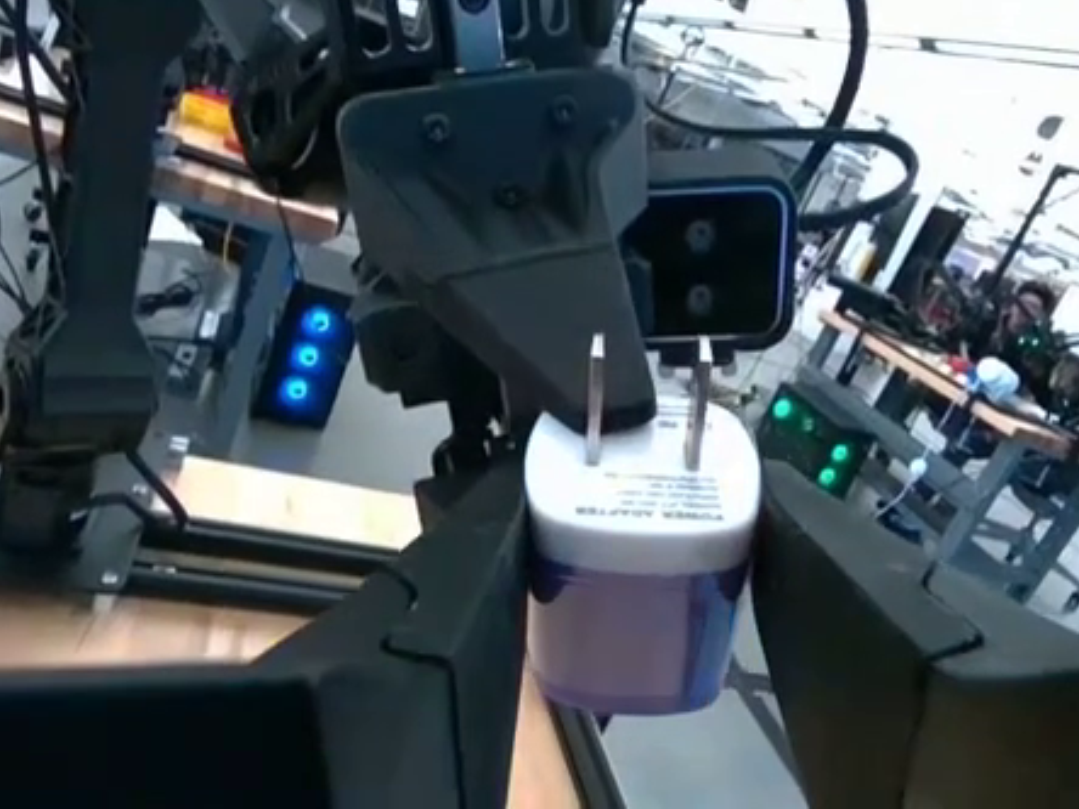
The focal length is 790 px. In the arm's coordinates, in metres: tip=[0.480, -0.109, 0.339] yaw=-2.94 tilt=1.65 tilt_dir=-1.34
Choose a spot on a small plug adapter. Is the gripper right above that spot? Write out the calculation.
Small plug adapter: at (635, 552)
Going straight down, the gripper lands at: (646, 500)
Error right in the picture ≈ -0.003 m
Error up in the picture ≈ -0.018 m
Picture right, in the arm's axes = (cos(yaw), sin(yaw)) = (cos(-2.94), sin(-2.94)) = (-0.980, -0.200)
Picture up, in the arm's axes = (-sin(yaw), cos(yaw)) = (0.200, -0.980)
Move = error right × picture right + error up × picture up = -0.003 × (-0.980, -0.200) + (-0.018) × (0.200, -0.980) = (-0.001, 0.018) m
New position = tip + move = (0.480, -0.109) + (-0.001, 0.018) = (0.479, -0.091) m
Length of the move = √((-0.001)² + 0.018²) = 0.018 m
Lined up (within 0.02 m)? 0.018 < 0.02, so yes
